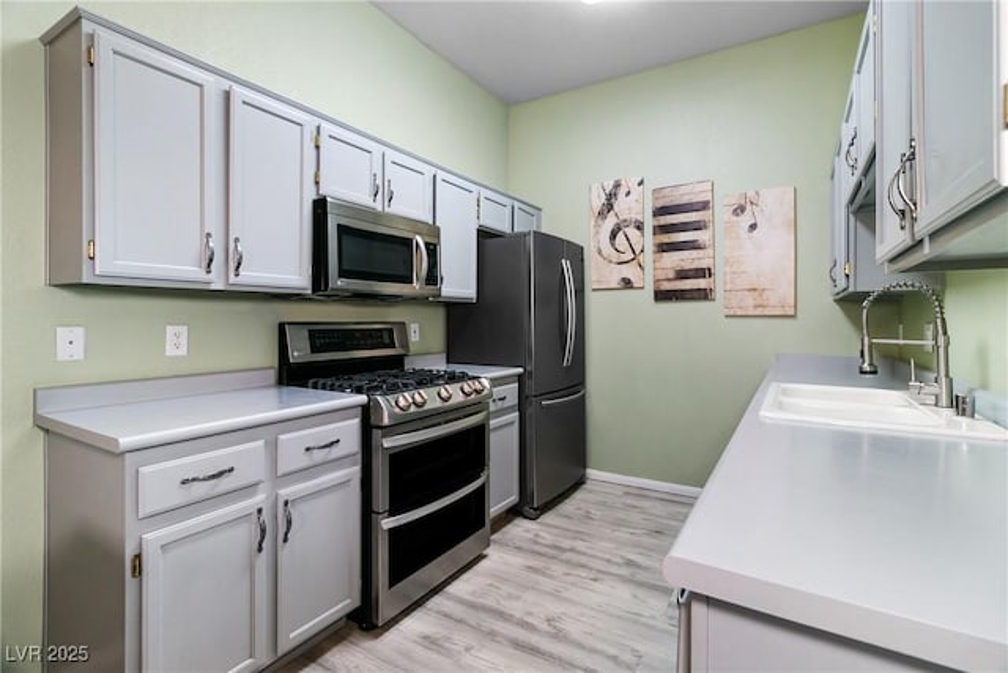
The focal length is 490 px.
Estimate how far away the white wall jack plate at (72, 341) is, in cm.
166.7
